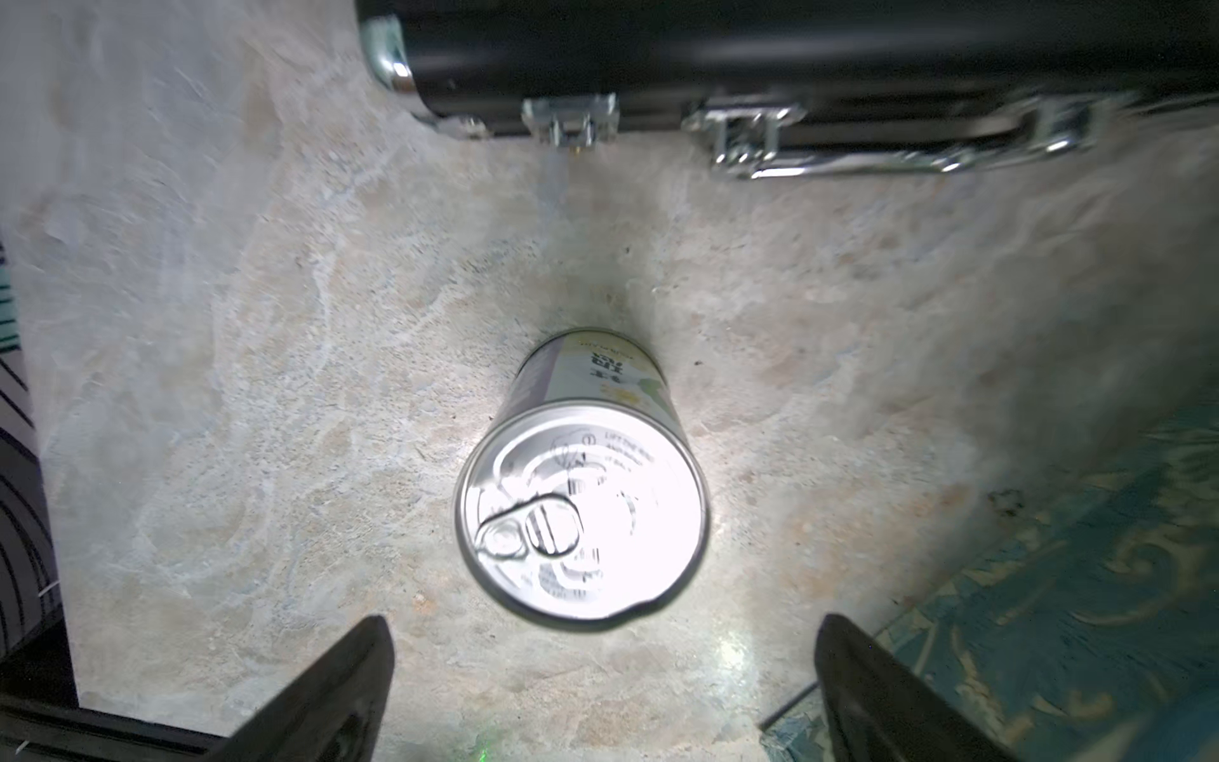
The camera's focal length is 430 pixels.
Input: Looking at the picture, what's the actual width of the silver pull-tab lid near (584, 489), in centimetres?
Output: Roughly 7.2 centimetres.
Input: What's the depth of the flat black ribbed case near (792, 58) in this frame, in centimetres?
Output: 10.6 centimetres or so.
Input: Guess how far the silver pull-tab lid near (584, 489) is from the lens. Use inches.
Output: Maybe 4.8 inches.
